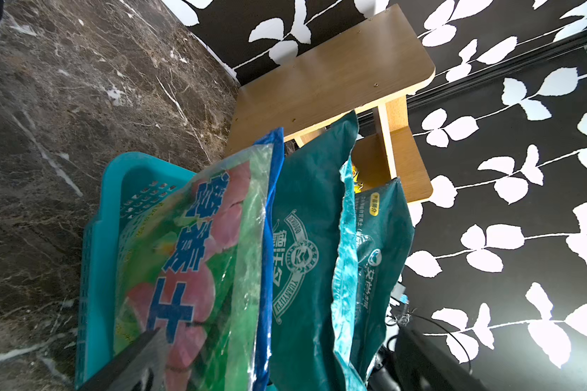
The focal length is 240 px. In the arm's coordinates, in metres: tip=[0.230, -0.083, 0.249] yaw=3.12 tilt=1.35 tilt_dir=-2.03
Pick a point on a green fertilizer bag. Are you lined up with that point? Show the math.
Green fertilizer bag: at (384, 219)
Going straight down, the gripper lands at: (239, 344)
Gap right in the image ≈ 0.140 m
Gap up in the image ≈ 0.117 m
Image right, in the arm's axes = (cos(yaw), sin(yaw)) = (cos(3.12), sin(3.12)) = (-1.000, 0.022)
Image up, in the arm's axes = (-sin(yaw), cos(yaw)) = (-0.022, -1.000)
Move = gap right × image right + gap up × image up = 0.140 × (-1.000, 0.022) + 0.117 × (-0.022, -1.000) = (-0.143, -0.114) m
New position = tip + move = (0.230, -0.083) + (-0.143, -0.114) = (0.087, -0.197) m
Length of the move = √((-0.143)² + (-0.114)²) = 0.183 m
Lined up (within 0.02 m)? 0.183 ≥ 0.02, so no
